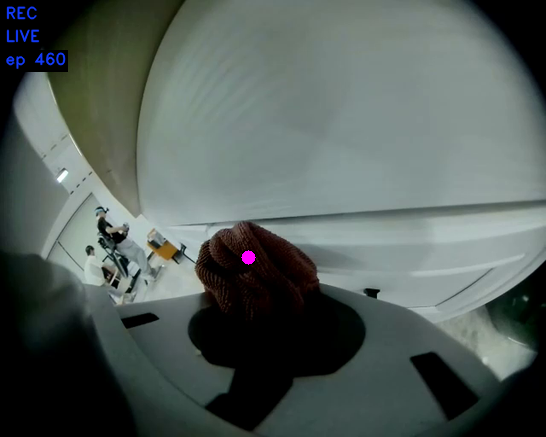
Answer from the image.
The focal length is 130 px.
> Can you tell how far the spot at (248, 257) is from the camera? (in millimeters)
57 millimeters
